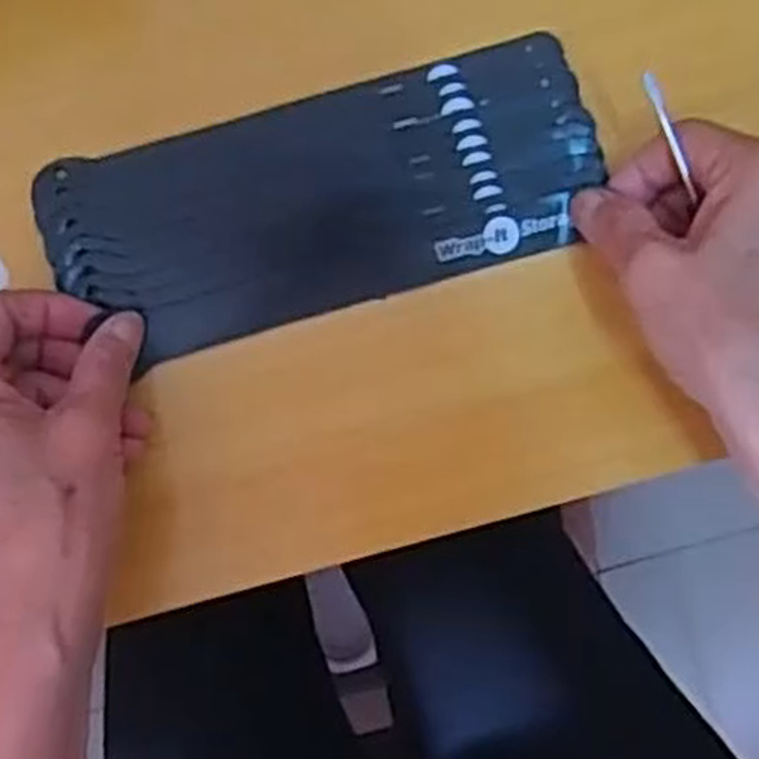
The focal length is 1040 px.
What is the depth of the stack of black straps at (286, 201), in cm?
38.1
